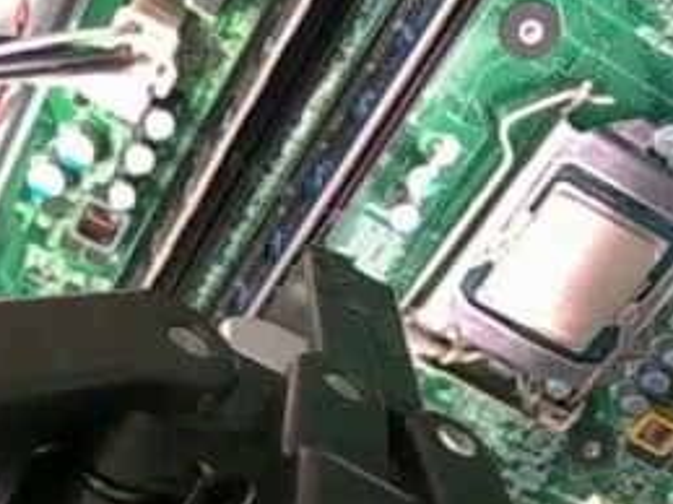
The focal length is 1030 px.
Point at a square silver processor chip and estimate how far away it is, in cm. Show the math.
Position in the image: (580, 261)
Edge pixels: (530, 332), (610, 211)
Span in the image = sqrt((610 - 530)^2 + (332 - 211)^2) = 145 px
Physical span: about 3.2 cm
Distance from the camera = focal length * physical span / span in the image = 1030 * 3.2 / 145 = 22.7 cm
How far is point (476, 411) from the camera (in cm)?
25.5
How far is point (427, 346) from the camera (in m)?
0.24
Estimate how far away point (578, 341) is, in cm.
23.7
